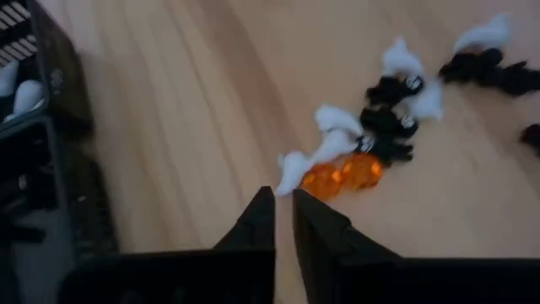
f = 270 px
Dragging the black basket at pixel (x=68, y=104) to the left in the image: away from the centre or toward the centre? away from the centre
Is the gripper's right side, from the camera's view, the side facing the white ghost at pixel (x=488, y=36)? yes
If the photo were flipped horizontally, which side would the white ghost be on, right or left? left
